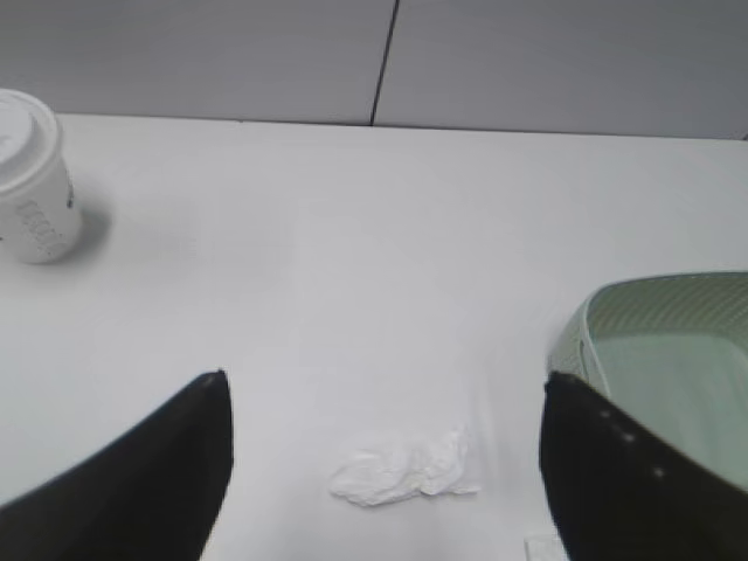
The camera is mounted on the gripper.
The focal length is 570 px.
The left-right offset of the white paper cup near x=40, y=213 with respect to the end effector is 9 inches left.
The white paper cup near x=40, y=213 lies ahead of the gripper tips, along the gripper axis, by 11 inches.
